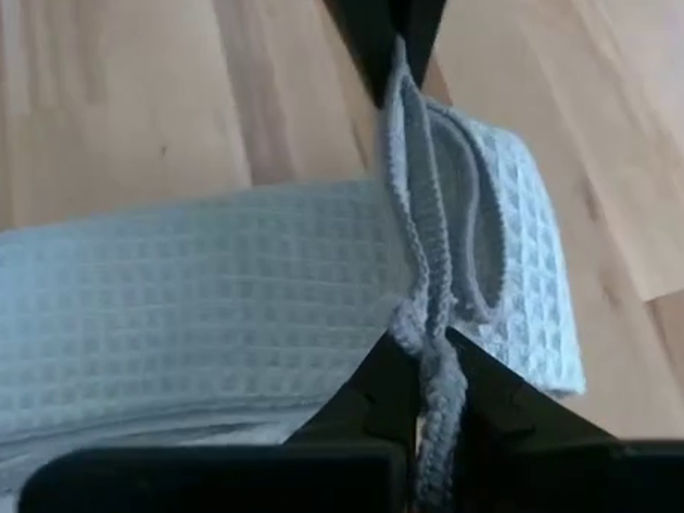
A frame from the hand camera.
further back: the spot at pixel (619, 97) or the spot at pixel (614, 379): The spot at pixel (619, 97).
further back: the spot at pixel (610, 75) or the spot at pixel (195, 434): The spot at pixel (610, 75).
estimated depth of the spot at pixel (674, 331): 17 centimetres.
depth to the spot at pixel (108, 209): 17 centimetres.
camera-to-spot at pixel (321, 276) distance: 16 centimetres.
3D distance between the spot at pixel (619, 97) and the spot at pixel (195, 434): 20 centimetres.
